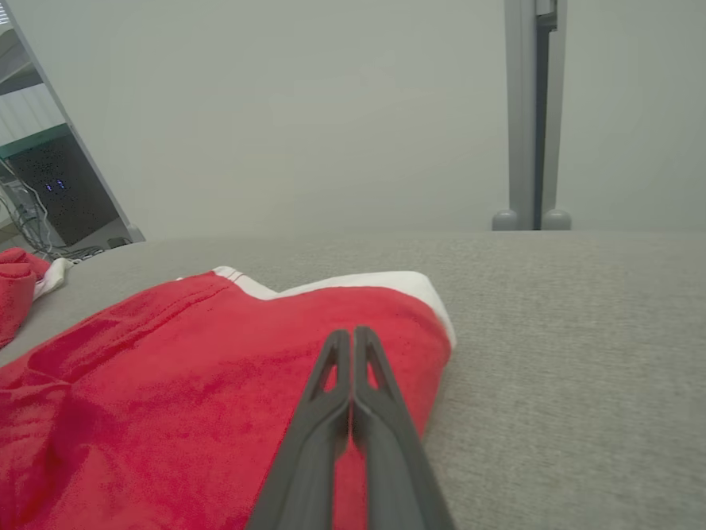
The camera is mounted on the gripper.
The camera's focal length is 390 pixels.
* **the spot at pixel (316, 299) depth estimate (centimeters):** 17.4
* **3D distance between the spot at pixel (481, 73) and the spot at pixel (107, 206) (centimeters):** 225.2
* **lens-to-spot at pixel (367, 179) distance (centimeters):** 71.2
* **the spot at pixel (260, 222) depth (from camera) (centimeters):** 88.3
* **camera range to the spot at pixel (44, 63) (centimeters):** 88.8
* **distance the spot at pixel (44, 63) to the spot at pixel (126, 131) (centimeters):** 24.0
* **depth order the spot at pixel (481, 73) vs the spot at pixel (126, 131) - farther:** spot at pixel (126, 131)
